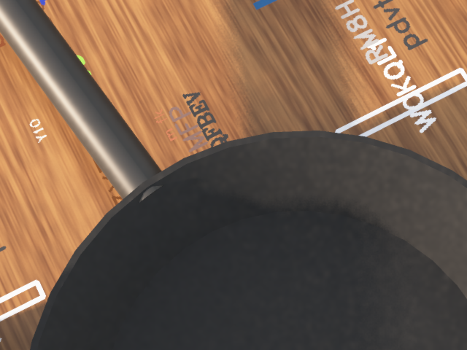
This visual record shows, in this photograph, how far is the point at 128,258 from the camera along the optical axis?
1.257 feet

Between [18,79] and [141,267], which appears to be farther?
[18,79]

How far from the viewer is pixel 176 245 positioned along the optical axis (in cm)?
40.0

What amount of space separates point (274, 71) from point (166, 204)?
0.100 metres

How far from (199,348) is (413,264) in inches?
4.31

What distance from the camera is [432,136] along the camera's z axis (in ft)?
1.395

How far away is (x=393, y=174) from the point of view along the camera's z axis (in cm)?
38.4

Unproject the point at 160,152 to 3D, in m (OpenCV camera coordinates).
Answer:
(-0.037, -0.012, 0.422)

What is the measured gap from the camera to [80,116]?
0.373m

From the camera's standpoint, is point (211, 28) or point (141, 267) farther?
point (211, 28)

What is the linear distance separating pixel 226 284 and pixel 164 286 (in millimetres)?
29

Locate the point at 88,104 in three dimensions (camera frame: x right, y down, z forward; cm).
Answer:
(-6.4, -3.1, 37.3)

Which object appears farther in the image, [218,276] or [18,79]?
[18,79]

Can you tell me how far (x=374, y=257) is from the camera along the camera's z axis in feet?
1.322

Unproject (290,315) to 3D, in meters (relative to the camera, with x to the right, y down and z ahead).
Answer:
(0.027, 0.066, 0.395)

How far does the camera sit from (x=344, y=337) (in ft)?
1.287

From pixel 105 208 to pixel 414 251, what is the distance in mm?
152

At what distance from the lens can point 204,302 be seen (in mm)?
397

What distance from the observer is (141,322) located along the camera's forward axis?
1.292 ft
